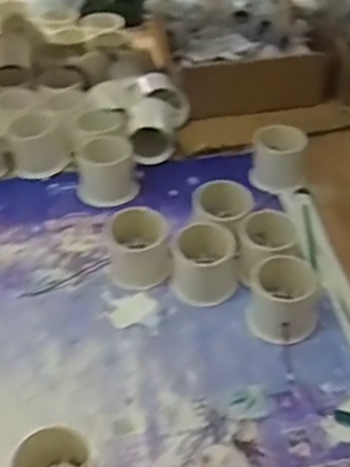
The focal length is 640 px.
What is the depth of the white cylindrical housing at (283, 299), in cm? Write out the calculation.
Edge pixels: (284, 254), (284, 344)
Real size ≈ 7.4 cm
Size in pixels = 344 − 254 = 90 px
Distance = focal length × real size ÷ size in pixels = 640 × 7.4 ÷ 90 = 52.6 cm
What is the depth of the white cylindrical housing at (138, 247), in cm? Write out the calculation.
Edge pixels: (137, 206), (137, 290)
Real size ≈ 7.3 cm
Size in pixels = 290 − 206 = 84 px
Distance = focal length × real size ÷ size in pixels = 640 × 7.3 ÷ 84 = 55.6 cm
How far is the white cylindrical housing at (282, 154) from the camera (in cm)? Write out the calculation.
Edge pixels: (278, 124), (278, 193)
Real size ≈ 7.2 cm
Size in pixels = 193 − 124 = 69 px
Distance = focal length × real size ÷ size in pixels = 640 × 7.2 ÷ 69 = 66.8 cm
